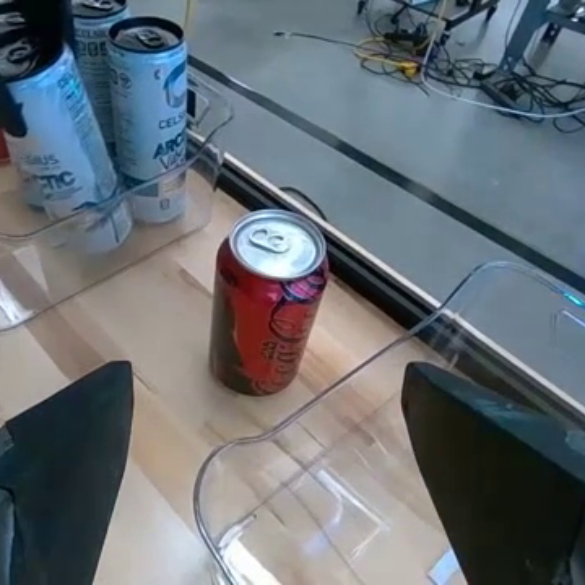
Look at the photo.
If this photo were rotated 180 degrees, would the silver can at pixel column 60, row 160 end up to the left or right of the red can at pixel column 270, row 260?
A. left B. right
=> B
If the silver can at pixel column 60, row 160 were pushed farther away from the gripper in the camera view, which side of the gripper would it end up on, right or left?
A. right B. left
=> B
